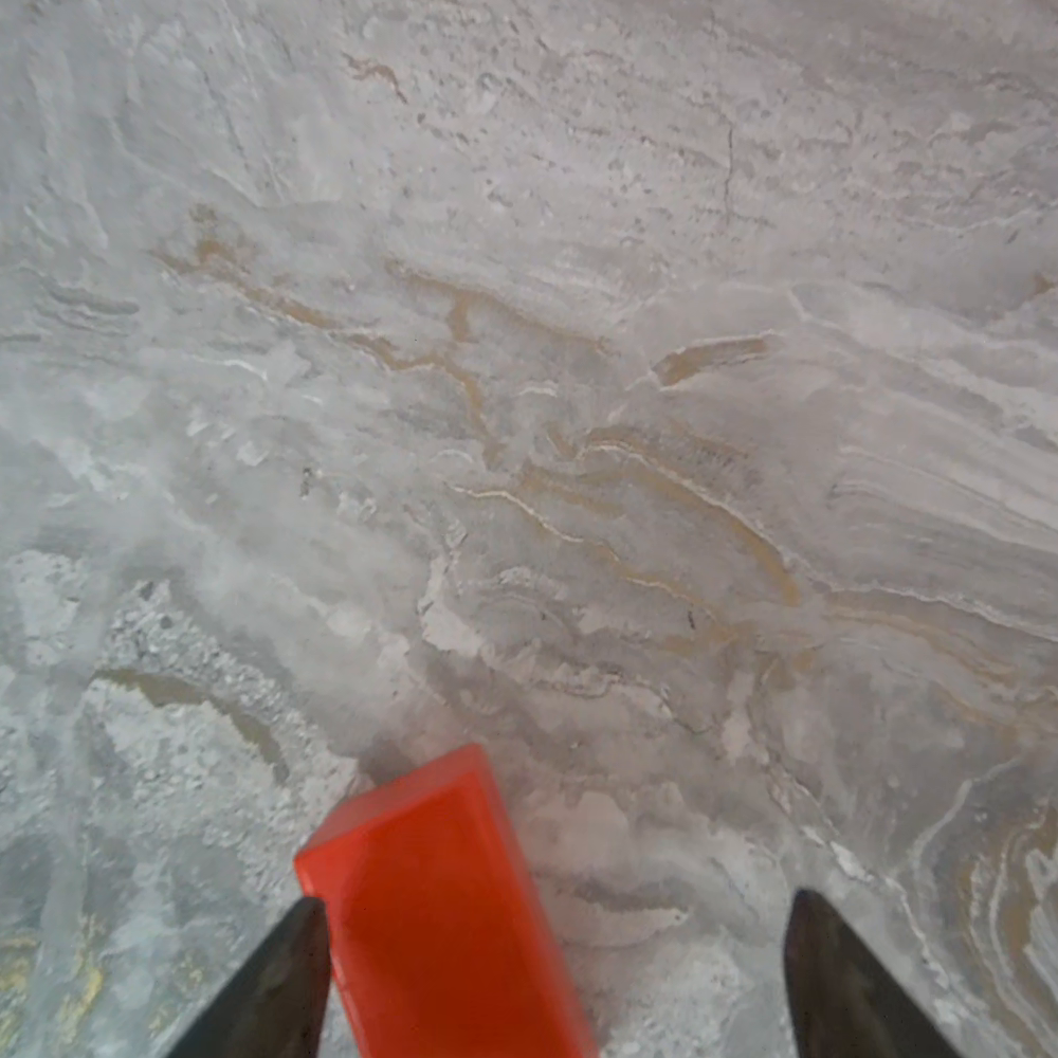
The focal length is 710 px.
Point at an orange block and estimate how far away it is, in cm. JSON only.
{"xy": [447, 962], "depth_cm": 10.9}
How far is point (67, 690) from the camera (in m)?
0.133
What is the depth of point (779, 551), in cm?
14.6
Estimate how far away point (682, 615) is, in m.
0.143
